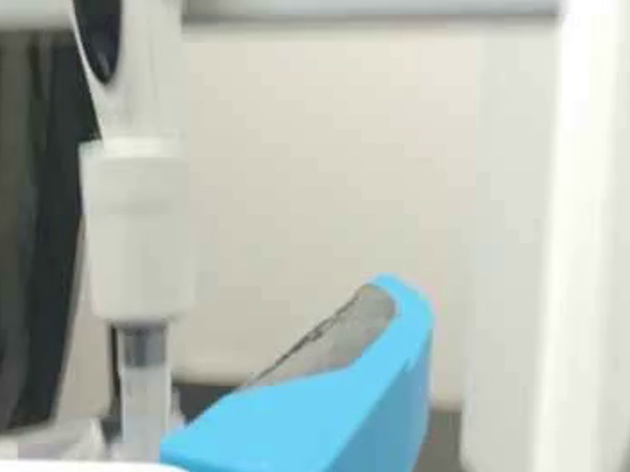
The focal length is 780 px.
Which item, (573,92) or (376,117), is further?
(376,117)

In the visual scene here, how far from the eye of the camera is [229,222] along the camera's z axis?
114.4cm

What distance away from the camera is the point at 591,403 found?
0.209m

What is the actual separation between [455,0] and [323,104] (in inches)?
32.63

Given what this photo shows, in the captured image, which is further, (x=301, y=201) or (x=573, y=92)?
(x=301, y=201)

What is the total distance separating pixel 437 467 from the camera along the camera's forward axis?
2.034ft

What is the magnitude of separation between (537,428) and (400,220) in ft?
2.698

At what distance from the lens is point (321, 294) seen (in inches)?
43.26

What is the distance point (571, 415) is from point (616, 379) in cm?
15.0

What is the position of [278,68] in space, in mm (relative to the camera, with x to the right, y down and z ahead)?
(-50, -233, 1085)

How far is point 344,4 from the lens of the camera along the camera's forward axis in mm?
258

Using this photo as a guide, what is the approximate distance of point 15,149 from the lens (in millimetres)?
1133

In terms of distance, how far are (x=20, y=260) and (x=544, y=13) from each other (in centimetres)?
108.9

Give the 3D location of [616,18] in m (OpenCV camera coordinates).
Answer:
(0.086, -0.062, 0.215)

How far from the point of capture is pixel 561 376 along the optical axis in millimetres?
213

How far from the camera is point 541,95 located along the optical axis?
1.344ft

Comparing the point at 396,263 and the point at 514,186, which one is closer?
the point at 514,186
